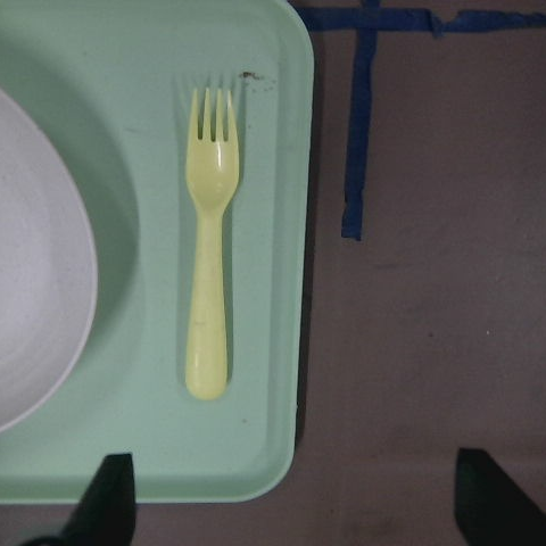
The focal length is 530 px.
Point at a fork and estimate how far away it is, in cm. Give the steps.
Position in the image: (208, 273)
Opposite edges: (213, 88), (213, 398)
Apparent size = 398 - 88 = 310 px
Actual size: about 15.9 cm
Distance = focal length * actual size / apparent size = 530 * 15.9 / 310 = 27.2 cm
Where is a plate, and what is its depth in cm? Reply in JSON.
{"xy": [1, 284], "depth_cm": 26.6}
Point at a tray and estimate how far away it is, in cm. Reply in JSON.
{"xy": [262, 456], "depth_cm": 30.3}
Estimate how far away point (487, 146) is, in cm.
25.8
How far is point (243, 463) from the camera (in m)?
0.30
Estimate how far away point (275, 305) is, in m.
0.28
